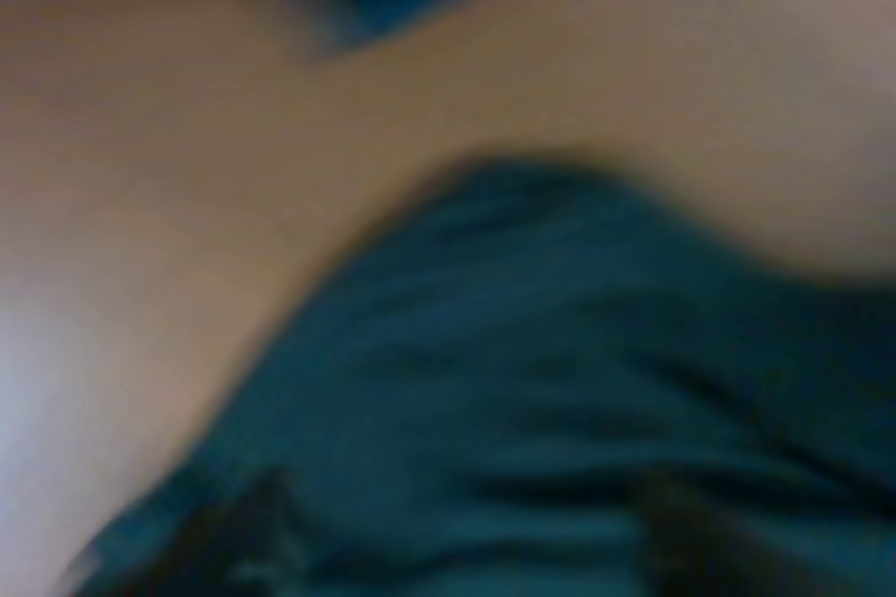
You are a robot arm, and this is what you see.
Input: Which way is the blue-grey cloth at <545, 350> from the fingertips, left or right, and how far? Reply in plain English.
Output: The side-to-side move that centers the gripper on the blue-grey cloth at <545, 350> is 0.039 meters right.
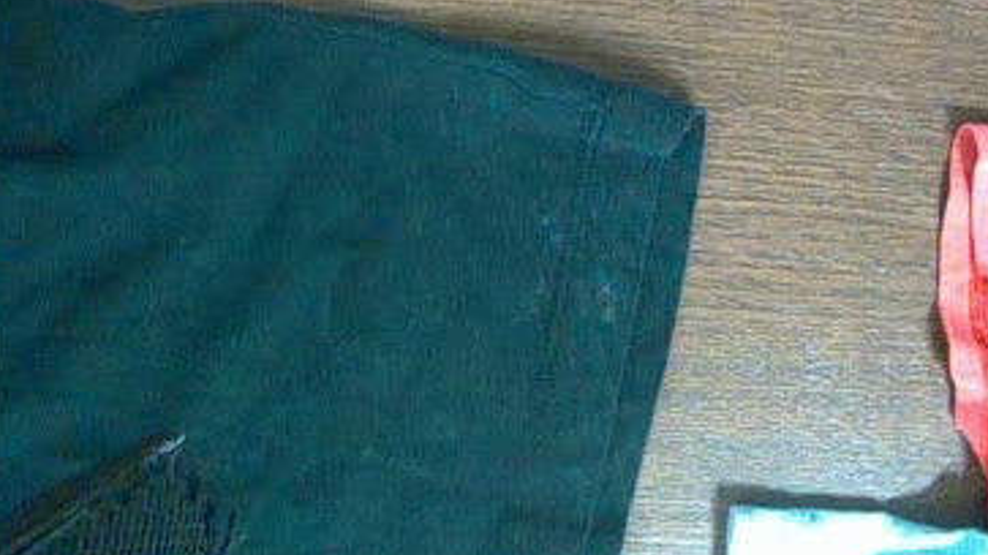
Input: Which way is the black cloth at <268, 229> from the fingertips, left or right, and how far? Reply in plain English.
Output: The side-to-side move that centers the gripper on the black cloth at <268, 229> is 0.098 meters left.
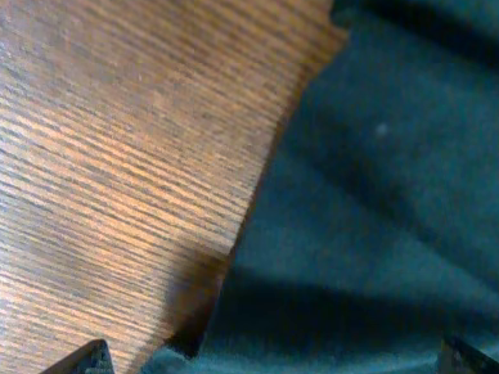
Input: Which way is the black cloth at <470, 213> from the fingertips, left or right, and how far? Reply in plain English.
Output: The side-to-side move that centers the gripper on the black cloth at <470, 213> is 0.050 meters right.
